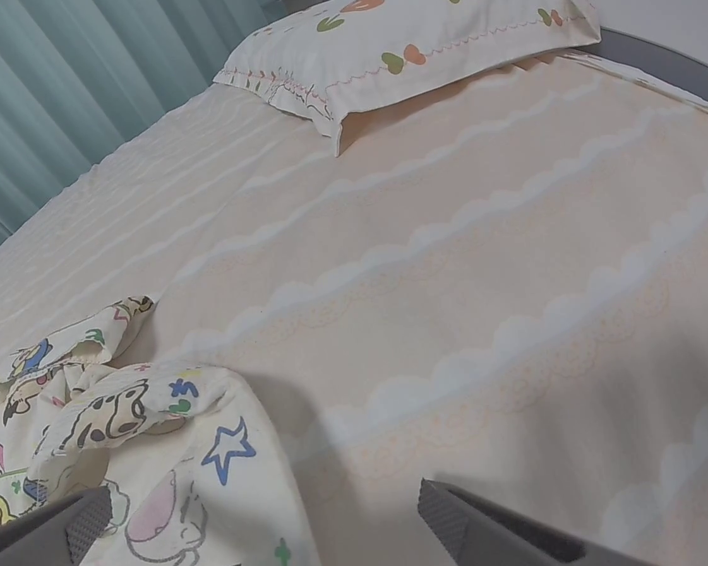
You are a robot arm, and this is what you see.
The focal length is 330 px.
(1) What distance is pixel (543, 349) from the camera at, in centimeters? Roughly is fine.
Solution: roughly 13 centimeters
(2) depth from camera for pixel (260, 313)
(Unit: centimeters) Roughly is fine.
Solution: roughly 17 centimeters
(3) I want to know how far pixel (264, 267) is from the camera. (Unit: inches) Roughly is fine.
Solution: roughly 8 inches
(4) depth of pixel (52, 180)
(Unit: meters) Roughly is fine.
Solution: roughly 1.00 meters
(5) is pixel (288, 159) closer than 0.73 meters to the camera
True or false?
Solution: true
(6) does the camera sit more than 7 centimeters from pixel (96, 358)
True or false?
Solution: true
